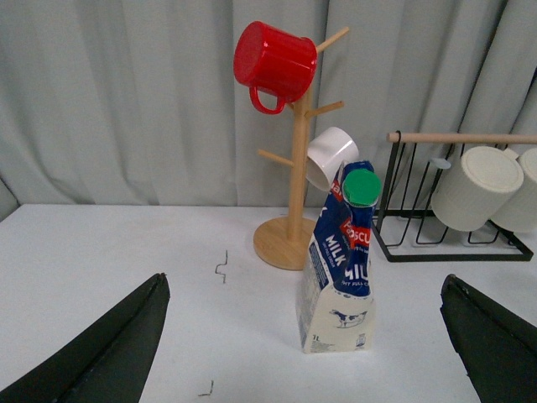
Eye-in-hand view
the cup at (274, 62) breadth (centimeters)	9.1
